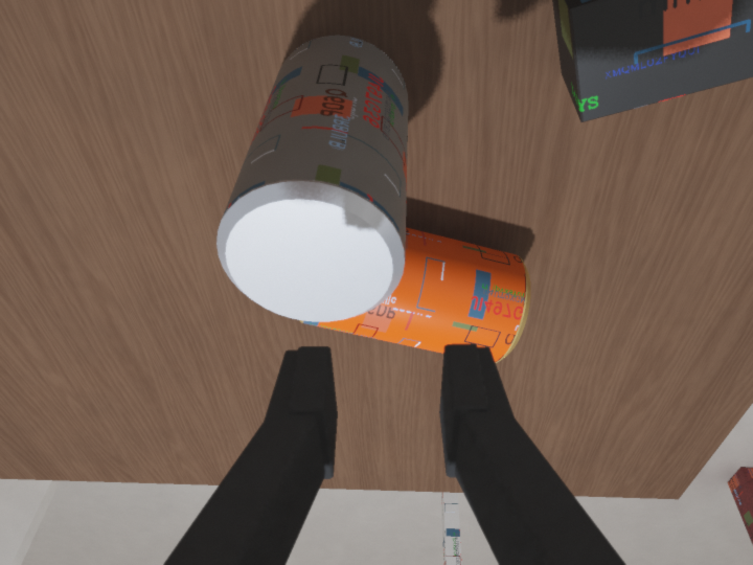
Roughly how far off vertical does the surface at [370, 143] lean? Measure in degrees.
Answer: 0
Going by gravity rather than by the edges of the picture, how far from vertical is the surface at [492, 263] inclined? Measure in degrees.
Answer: 0
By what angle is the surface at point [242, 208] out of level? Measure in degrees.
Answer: 45
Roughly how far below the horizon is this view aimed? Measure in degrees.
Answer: 45
